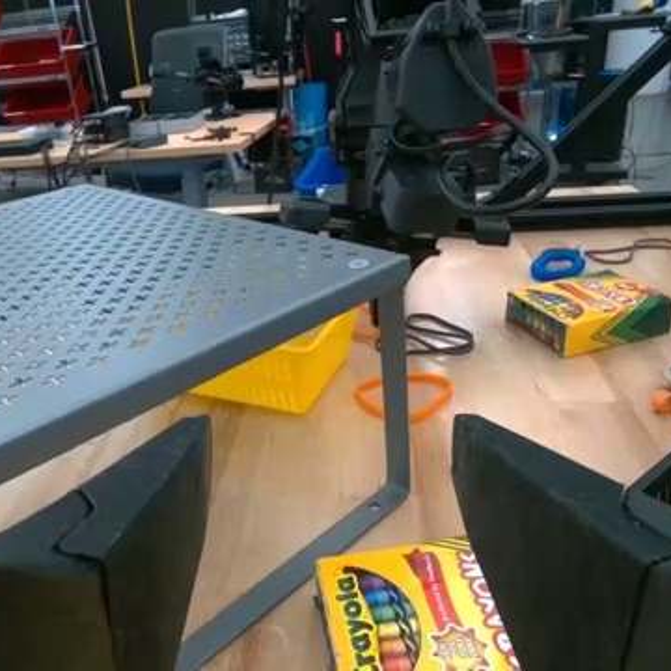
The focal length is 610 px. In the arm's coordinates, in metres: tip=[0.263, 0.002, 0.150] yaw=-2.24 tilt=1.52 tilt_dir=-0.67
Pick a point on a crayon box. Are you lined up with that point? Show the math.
Crayon box: pixel (414, 606)
Spot straight below the gripper: below the image
Error right in the image ≈ 0.029 m
Error up in the image ≈ 0.087 m
Image right, in the arm's axes = (cos(yaw), sin(yaw)) = (cos(-2.24), sin(-2.24)) = (-0.620, -0.784)
Image up, in the arm's axes = (-sin(yaw), cos(yaw)) = (0.784, -0.620)
Move = error right * image right + error up * image up = 0.029 * (-0.620, -0.784) + 0.087 * (0.784, -0.620) = (0.050, -0.077) m
Target = tip + move = (0.263, 0.002) + (0.050, -0.077) = (0.313, -0.075) m
Length of the move = sqrt(0.050^2 + (-0.077)^2) = 0.092 m
Lined up (within 0.02 m)? 0.092 >= 0.02, so no
